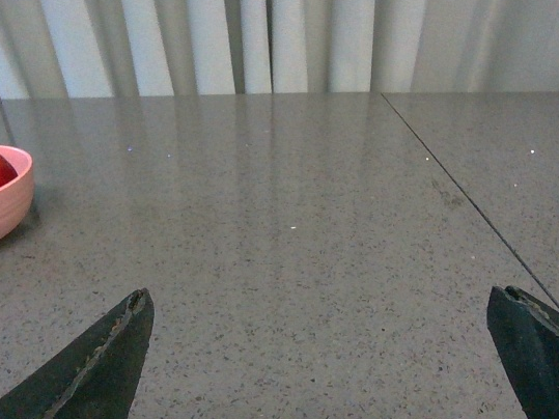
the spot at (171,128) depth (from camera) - 57 cm
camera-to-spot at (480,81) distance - 74 cm
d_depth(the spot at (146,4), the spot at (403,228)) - 28 cm
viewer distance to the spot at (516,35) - 70 cm
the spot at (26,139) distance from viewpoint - 54 cm
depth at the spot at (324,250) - 32 cm
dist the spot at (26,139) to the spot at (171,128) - 19 cm
